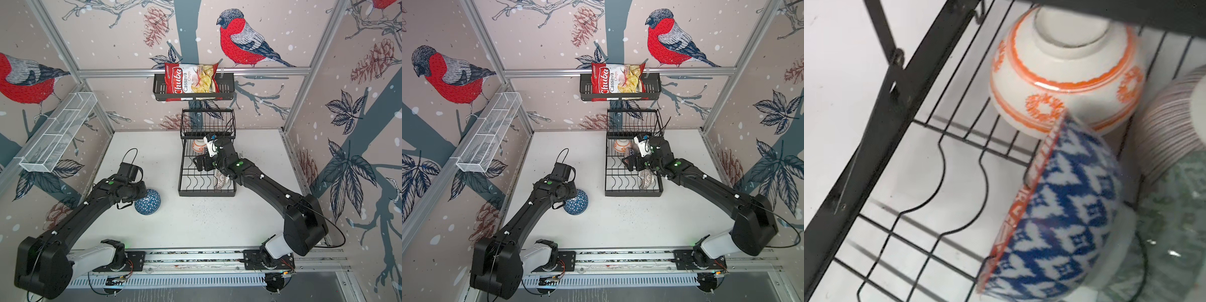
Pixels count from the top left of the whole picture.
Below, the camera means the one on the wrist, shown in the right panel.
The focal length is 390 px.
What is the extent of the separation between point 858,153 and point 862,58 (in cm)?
17.5

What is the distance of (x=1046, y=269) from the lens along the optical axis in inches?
8.18

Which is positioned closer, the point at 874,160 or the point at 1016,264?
the point at 1016,264

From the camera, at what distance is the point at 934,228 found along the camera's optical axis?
0.310 metres

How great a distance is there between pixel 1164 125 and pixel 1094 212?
0.349 feet

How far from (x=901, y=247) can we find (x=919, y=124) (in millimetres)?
108

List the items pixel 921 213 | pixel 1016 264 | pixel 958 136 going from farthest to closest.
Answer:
pixel 958 136
pixel 921 213
pixel 1016 264

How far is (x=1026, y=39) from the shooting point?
0.299 m

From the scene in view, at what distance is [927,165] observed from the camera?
0.336m

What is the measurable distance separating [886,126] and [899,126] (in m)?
0.023

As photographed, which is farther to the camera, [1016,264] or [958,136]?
[958,136]

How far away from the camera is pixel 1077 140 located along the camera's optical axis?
22.0 centimetres

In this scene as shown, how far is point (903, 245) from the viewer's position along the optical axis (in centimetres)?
30.5

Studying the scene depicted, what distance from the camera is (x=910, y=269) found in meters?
0.296

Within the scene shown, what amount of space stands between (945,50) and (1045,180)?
18.6cm

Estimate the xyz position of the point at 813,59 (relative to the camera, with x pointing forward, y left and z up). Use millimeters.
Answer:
(392, 210, 97)

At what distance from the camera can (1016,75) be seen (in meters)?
0.300

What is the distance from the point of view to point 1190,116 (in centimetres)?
28.1

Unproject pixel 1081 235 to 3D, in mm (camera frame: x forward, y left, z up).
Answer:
(207, -33, -38)

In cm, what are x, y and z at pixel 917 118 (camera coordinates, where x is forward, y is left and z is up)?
(35.8, 8.2, 2.8)

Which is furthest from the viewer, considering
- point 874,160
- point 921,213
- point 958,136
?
point 958,136

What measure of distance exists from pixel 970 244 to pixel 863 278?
8.6 cm

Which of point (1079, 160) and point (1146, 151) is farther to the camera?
point (1146, 151)
